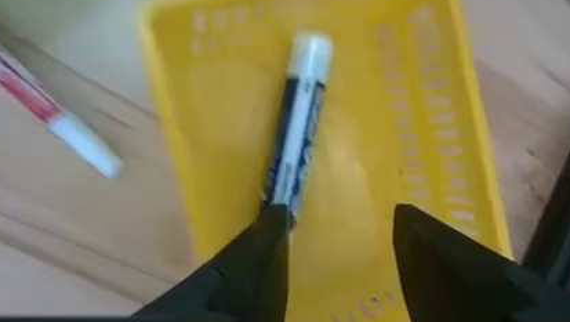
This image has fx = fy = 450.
> What distance separates the pale cap located at (x=311, y=55) from the camera?
around 7.2 inches
> The surface at (x=529, y=28) or the surface at (x=167, y=114): which one is nearer the camera?
the surface at (x=167, y=114)
> So how far is the pale cap located at (x=311, y=55) from the surface at (x=167, y=114)?
around 2.9 inches
> Find the depth of the surface at (x=80, y=292).
around 7.4 inches
> Could you tell me how far apart the surface at (x=80, y=292) and the surface at (x=333, y=98) really are?
around 5.4 inches
> Can you tell how far the surface at (x=515, y=187) is from the camera?
around 9.6 inches
> What is the depth value of the surface at (x=40, y=307)?
around 7.2 inches
